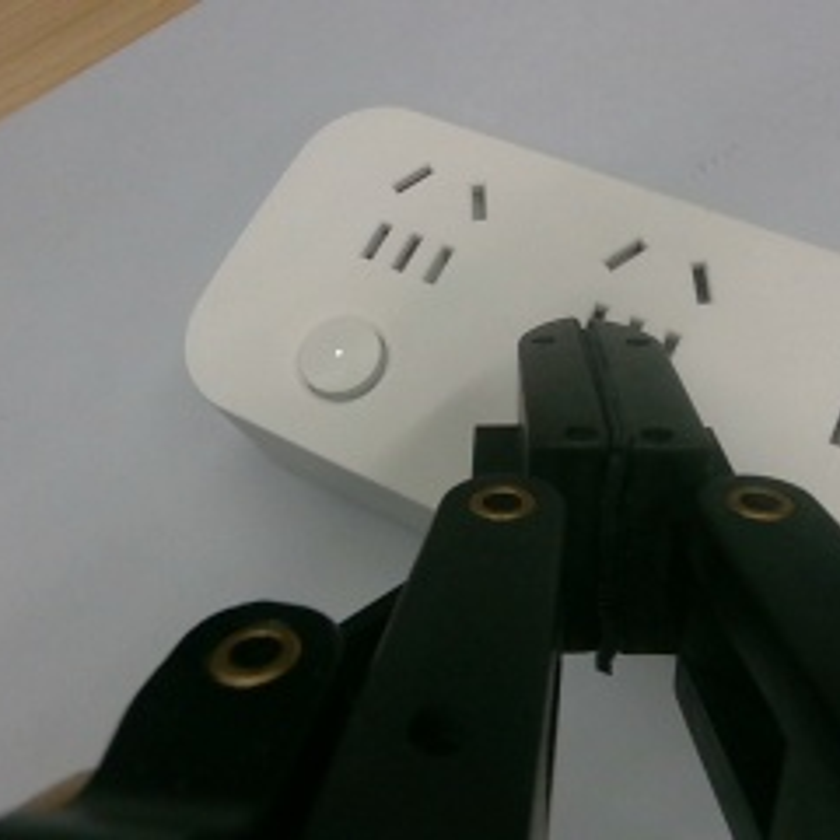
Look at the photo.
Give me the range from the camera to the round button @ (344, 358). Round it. 13 cm
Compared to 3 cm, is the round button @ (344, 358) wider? no
